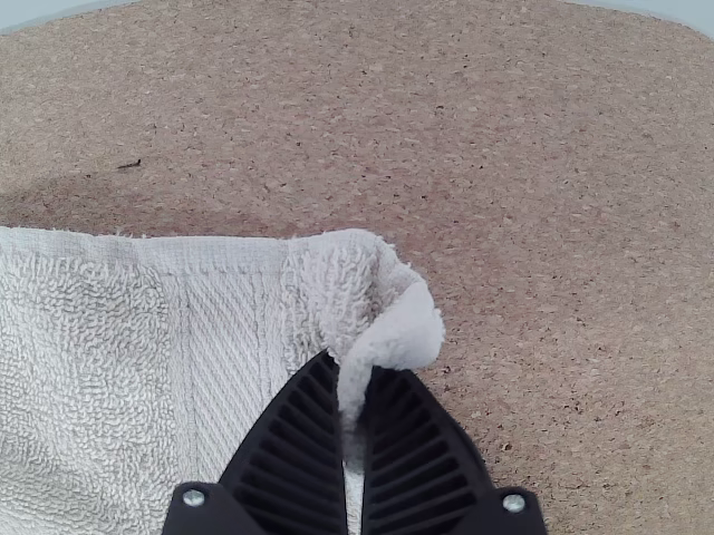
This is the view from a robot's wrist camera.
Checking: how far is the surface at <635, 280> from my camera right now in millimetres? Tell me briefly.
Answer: Roughly 127 mm.
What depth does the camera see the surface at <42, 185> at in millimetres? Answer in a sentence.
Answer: It's roughly 132 mm from the lens.
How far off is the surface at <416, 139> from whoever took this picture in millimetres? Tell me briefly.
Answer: Around 129 mm.
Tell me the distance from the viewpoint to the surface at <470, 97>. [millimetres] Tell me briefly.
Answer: 130 mm from the camera.
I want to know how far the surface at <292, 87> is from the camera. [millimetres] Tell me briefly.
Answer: 132 mm or so.
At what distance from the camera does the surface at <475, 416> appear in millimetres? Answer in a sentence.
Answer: The camera is 124 mm from the surface at <475, 416>.
